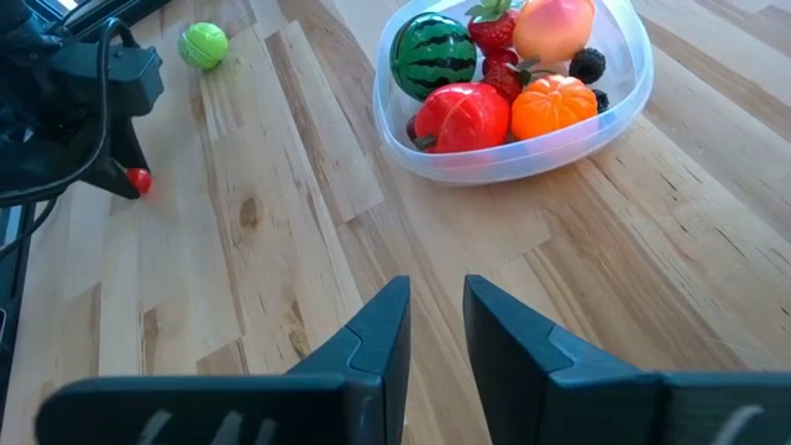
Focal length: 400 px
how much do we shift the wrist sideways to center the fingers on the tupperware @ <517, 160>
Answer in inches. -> right: 2.4
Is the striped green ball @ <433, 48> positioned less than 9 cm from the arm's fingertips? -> No.
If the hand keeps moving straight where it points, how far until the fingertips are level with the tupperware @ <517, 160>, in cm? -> 15.3
